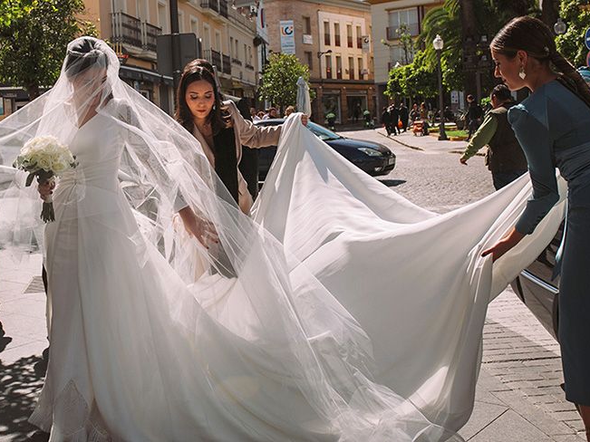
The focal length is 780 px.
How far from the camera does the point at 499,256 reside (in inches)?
140

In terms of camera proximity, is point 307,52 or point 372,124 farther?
point 307,52

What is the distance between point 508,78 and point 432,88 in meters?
48.6

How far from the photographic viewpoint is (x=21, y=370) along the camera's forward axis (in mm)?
5395

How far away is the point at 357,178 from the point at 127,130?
1.92 metres

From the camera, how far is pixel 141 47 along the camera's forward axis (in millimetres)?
32083

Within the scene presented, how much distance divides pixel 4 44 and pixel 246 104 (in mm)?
10502

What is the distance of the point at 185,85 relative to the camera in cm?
512

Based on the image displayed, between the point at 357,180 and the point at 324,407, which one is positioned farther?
the point at 357,180

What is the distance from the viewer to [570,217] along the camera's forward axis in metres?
3.00

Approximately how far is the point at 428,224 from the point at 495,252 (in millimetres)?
910

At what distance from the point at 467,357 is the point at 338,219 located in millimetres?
1635

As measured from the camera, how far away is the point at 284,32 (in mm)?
74123

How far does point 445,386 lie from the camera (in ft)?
12.7

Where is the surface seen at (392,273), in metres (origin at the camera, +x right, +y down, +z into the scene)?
(0.55, 0.29, 4.42)

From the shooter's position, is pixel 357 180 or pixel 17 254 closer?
pixel 17 254

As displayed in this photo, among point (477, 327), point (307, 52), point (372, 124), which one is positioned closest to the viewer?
point (477, 327)

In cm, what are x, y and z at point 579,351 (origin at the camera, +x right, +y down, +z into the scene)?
(108, 50, 296)

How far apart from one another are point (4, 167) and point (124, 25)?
2746 centimetres

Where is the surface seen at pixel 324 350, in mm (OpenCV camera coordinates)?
(153, 683, 4133)

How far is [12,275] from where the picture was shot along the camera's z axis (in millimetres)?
8862

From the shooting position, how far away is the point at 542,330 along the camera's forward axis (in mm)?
5824

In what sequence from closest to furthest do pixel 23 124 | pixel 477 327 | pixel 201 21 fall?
1. pixel 477 327
2. pixel 23 124
3. pixel 201 21
